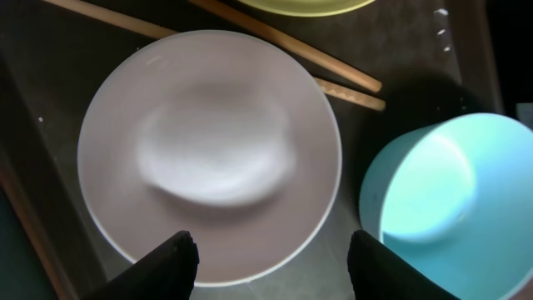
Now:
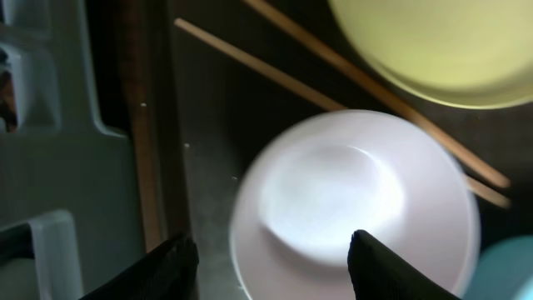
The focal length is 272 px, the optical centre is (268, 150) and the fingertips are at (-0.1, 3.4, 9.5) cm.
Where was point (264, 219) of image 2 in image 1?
[149, 177]
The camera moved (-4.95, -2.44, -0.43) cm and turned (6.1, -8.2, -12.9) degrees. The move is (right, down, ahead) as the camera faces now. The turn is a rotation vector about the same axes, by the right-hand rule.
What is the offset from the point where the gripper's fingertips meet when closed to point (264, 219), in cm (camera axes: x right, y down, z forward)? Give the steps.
Same point in image 1: (149, 177)
Lens distortion: small
Corrected for the turn = (149, 177) rotated by (-6.1, 8.2, 12.9) degrees = (186, 182)
Disparity in x = 186 − 264 = -78 px
Pixels from centre = 186 − 268 = -82 px
Depth = (focal length × move right − pixels from centre × move ahead) / disparity = (272 × (-4.95) − (-82) × (-0.43)) / (-78) = (-1346.4 − 35.26) / (-78) = -1381.66 / (-78) = 17.7 cm
Right of the camera = (x − centre x) × depth / focal length = (264 − 268) × 17.7 / 272 = -0.3 cm
Down from the camera = (y − centre y) × depth / focal length = (219 − 150) × 17.7 / 272 = 4.5 cm
From the fingertips = (right, down, depth) − fingertips = (-0.3, 4.5, 17.7) − (-0.1, 3.4, 9.5) = (-0.2, 1.1, 8.2) cm
If I closed now, would that point be between the fingertips? no
